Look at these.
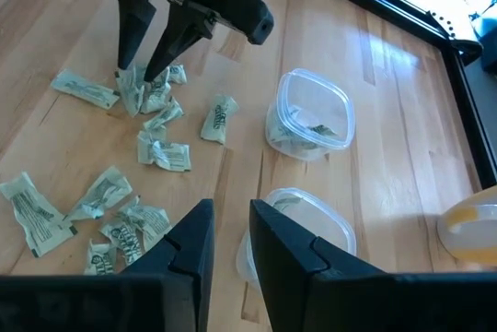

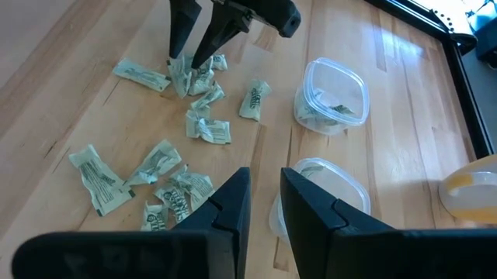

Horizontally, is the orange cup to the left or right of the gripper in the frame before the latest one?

right

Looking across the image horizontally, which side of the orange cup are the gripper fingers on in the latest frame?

left

